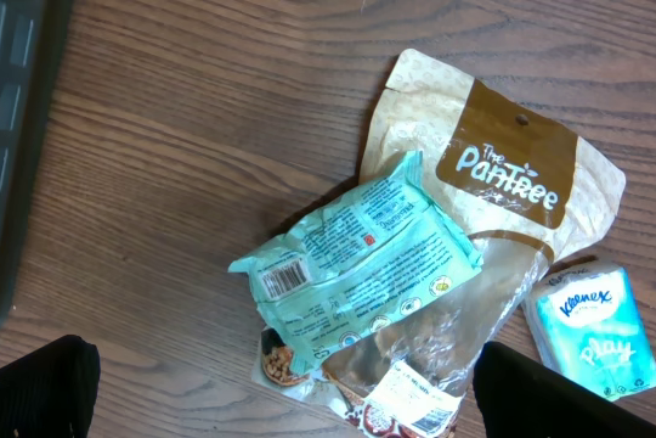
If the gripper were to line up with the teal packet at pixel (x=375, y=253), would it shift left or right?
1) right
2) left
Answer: 1)
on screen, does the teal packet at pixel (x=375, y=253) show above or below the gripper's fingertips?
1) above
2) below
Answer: 1)
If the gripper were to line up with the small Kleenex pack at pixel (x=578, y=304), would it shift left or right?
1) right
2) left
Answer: 1)
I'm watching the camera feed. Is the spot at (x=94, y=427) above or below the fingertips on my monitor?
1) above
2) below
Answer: 2)
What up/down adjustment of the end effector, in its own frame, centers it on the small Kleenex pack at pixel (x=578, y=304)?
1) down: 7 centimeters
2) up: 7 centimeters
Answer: 1)
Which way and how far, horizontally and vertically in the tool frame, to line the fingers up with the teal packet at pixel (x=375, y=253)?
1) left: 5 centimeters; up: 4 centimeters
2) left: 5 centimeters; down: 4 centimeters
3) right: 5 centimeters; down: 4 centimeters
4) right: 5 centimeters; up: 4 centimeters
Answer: 3)
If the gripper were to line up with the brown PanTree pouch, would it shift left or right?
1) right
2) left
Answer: 1)
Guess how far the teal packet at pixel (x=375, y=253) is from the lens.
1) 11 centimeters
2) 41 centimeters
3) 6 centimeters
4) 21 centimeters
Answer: 4)
